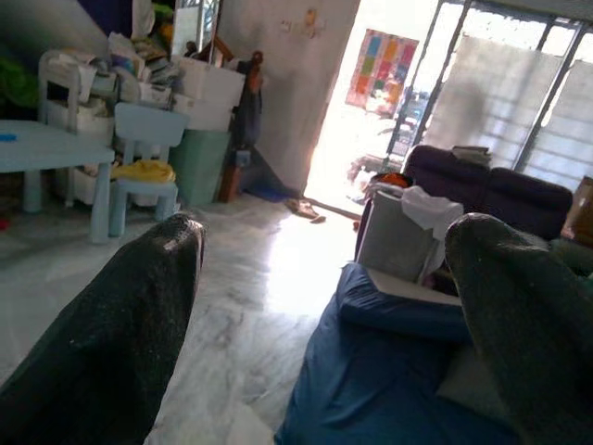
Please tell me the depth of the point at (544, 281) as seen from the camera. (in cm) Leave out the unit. 6.8
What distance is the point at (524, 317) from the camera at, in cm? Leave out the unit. 6.9
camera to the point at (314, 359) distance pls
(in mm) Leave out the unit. 1247
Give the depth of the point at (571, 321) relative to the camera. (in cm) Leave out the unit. 6.1
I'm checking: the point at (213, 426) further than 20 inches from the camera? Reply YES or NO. YES
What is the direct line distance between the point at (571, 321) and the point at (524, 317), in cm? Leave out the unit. 0.9
